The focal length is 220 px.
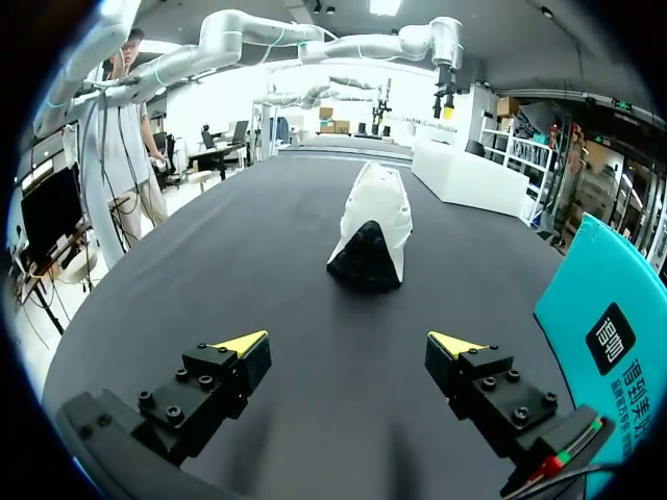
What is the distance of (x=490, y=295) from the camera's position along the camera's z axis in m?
0.25

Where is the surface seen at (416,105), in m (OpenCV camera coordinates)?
(1.390, -3.114, 3.595)

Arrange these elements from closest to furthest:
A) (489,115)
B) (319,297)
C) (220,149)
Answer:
1. (319,297)
2. (220,149)
3. (489,115)

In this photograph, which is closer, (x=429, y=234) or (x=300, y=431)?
(x=300, y=431)

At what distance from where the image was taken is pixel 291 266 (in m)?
0.27

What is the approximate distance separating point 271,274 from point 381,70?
4953 mm

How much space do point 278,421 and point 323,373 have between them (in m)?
0.06

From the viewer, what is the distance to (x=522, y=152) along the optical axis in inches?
97.48

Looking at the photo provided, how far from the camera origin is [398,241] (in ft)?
0.76

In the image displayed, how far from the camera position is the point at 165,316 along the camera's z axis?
6.83 inches

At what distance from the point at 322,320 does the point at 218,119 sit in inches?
228.89

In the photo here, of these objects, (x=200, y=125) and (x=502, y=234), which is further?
(x=200, y=125)

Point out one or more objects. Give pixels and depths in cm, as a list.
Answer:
- shoe [372,226]: 21.0 cm

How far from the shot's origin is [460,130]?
371.5 cm

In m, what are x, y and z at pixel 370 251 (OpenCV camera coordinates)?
(0.022, -0.005, 0.225)

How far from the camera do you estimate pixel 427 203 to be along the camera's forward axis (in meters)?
0.53

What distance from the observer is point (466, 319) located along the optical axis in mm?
215

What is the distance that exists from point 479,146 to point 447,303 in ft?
15.14
